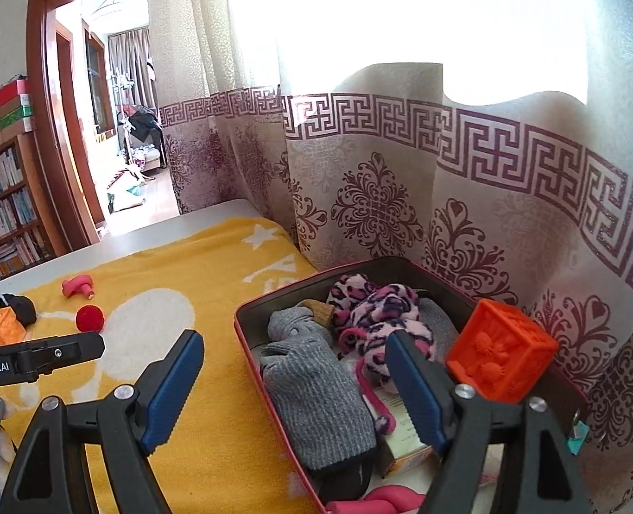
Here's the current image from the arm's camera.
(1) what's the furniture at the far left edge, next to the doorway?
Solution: It's a wooden bookshelf filled with books.
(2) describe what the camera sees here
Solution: Two dark gripper jaws with blue pads are over a table with a yellow cloth and an open box of mixed items, with patterned curtains behind and a doorway to another room at the left.
(3) What's the camera depth reading for the point near x=266, y=398, in centimetres?
Solution: 15.1 cm.
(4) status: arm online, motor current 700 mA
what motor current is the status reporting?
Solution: The reported motor current is 700 mA.
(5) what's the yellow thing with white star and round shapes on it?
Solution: a yellow blanket or cloth
